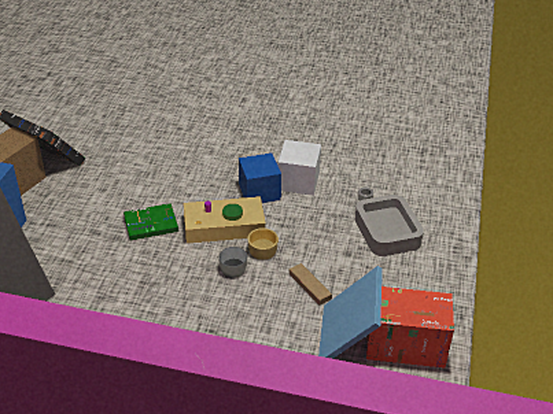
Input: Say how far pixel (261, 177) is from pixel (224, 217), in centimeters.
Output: 7.3
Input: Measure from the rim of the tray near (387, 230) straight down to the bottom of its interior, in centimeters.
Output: 1.5
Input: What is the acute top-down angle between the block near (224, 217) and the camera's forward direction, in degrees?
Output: 81
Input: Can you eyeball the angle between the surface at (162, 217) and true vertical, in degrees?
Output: 90
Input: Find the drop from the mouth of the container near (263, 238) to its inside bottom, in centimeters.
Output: 1.5
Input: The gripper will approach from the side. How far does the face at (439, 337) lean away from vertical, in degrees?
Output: 0
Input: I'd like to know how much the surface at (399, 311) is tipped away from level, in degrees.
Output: 0
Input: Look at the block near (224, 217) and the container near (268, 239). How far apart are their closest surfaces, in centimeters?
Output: 0.5
